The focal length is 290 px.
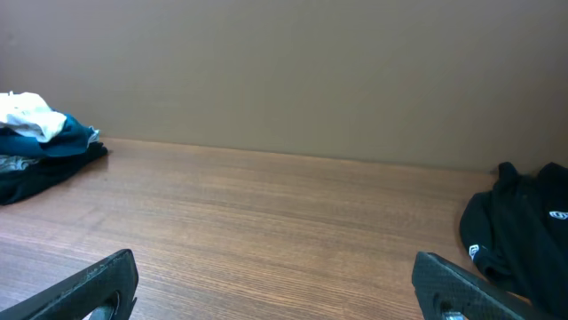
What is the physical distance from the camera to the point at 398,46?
0.51 meters

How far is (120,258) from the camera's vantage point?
0.09 metres

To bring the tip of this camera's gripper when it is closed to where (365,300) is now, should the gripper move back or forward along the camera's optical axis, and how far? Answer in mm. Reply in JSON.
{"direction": "forward", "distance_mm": 209}

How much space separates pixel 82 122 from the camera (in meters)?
0.78

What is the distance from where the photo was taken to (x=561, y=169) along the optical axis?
502 millimetres

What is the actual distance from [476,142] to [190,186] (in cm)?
54.9

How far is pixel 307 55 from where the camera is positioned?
0.56 meters

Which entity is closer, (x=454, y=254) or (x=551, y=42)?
(x=454, y=254)

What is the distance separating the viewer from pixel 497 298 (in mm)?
63

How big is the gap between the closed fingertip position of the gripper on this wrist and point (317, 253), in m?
0.29

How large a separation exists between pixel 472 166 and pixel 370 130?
0.701 feet

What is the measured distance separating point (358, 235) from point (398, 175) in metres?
0.21

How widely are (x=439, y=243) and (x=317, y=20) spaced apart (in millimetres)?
420

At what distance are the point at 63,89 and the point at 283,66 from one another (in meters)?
0.60

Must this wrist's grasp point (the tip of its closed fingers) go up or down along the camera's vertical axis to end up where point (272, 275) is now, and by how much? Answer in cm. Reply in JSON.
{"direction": "down", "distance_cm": 10.1}

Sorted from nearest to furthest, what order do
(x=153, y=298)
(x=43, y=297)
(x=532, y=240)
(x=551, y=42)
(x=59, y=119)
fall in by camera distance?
1. (x=43, y=297)
2. (x=153, y=298)
3. (x=532, y=240)
4. (x=551, y=42)
5. (x=59, y=119)

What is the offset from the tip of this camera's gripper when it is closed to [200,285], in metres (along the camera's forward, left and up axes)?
(0.228, 0.091, -0.108)

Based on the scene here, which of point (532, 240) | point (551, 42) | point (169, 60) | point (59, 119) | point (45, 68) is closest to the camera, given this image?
point (532, 240)

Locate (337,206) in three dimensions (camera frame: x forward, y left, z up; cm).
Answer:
(46.2, -9.1, -7.6)

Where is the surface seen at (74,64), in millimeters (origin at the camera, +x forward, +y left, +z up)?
(702, 508, 233)

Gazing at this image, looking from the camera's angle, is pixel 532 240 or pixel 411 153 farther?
pixel 411 153

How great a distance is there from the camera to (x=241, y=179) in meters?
0.55

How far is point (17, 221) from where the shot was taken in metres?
0.43

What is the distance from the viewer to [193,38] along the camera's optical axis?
1.969 feet

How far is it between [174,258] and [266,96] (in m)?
0.38

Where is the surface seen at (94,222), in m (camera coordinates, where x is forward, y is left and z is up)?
(0.430, 0.281, -0.096)

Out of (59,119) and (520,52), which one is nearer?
(520,52)
